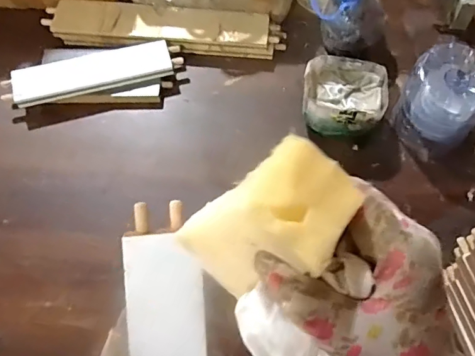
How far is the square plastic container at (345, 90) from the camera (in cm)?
58.2
